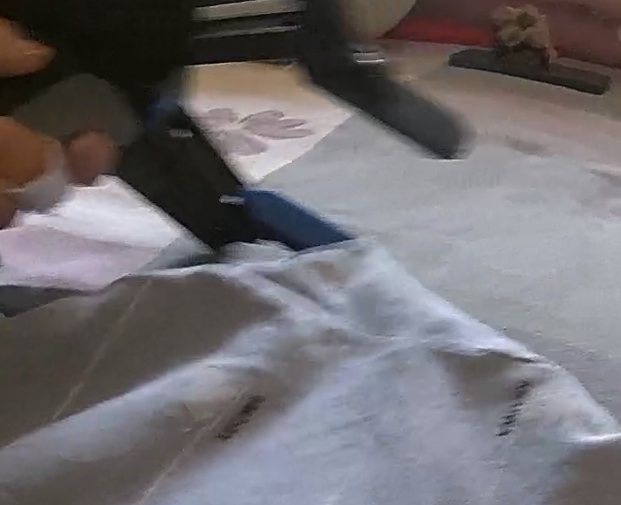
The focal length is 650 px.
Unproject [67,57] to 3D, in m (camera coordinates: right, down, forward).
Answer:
(-0.084, -0.072, 0.212)

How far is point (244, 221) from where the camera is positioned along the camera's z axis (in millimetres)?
268

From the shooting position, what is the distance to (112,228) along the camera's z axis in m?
0.322

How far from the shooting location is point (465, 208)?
0.341 meters

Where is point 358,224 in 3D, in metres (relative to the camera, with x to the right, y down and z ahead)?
(0.024, -0.014, 0.322)

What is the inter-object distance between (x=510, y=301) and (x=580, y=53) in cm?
58.7

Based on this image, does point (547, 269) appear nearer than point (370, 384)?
No

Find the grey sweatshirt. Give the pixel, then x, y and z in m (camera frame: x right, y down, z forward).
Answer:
(328,429), at (0.005, 0.053, 0.191)

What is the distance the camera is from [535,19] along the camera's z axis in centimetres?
61.9

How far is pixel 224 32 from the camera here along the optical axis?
0.203 metres

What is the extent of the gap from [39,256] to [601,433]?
0.844 feet

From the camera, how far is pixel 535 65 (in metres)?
0.624

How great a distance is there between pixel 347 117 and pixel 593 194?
0.186 m

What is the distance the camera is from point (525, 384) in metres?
0.196

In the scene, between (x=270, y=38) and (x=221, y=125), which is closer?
(x=270, y=38)

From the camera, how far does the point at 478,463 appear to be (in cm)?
17.8

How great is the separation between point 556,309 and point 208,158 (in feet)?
0.516

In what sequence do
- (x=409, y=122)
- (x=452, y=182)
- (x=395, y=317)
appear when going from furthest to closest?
(x=452, y=182) → (x=395, y=317) → (x=409, y=122)
